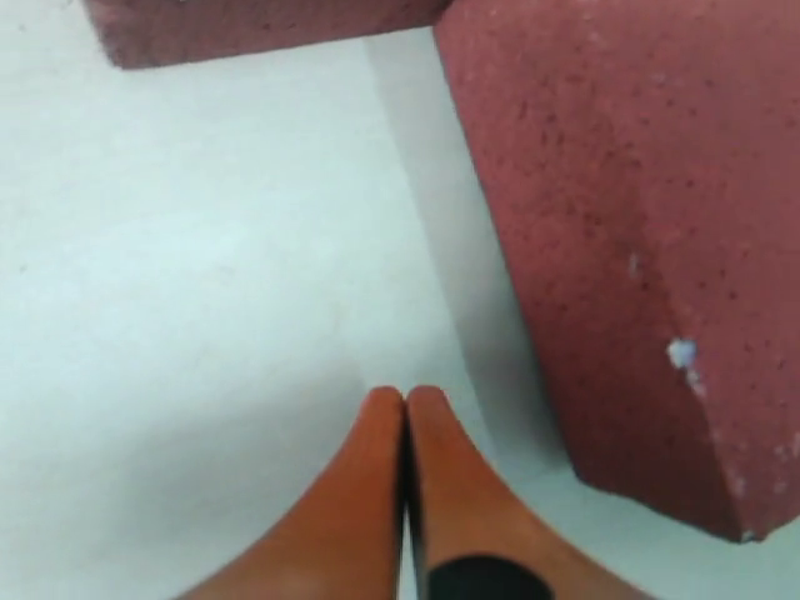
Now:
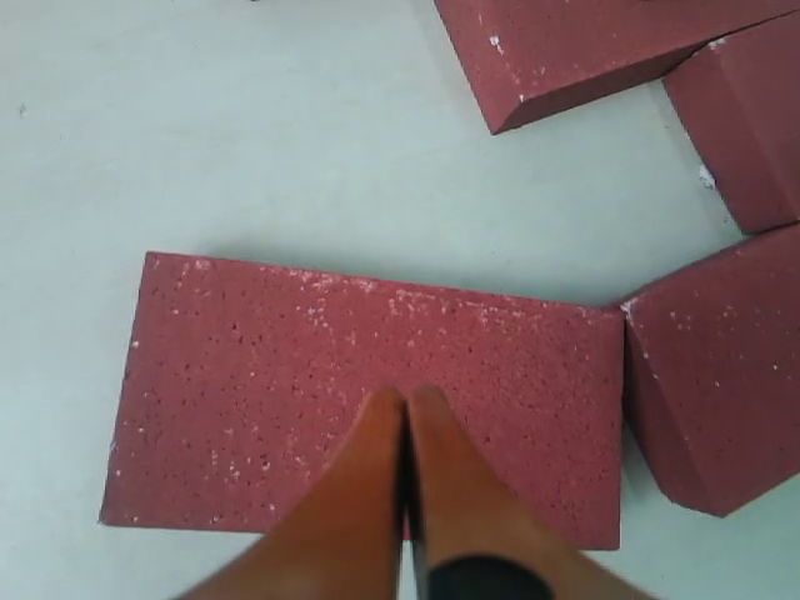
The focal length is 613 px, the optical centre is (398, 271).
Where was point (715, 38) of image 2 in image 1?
out of view
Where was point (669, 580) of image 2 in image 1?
out of view
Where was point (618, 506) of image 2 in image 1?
out of view
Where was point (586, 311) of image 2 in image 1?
out of view
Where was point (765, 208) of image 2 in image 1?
out of view
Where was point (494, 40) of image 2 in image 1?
out of view
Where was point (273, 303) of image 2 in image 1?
out of view
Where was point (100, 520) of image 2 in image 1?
out of view
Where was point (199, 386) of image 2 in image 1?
out of view
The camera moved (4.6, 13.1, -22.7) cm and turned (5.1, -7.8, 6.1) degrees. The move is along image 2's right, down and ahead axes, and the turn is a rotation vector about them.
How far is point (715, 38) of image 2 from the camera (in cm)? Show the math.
Match in image 1: out of view, so can't triangulate
Estimated depth ~ 36.1 cm
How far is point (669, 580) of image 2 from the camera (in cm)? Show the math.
Match in image 1: out of view, so can't triangulate
Estimated depth ~ 35.2 cm
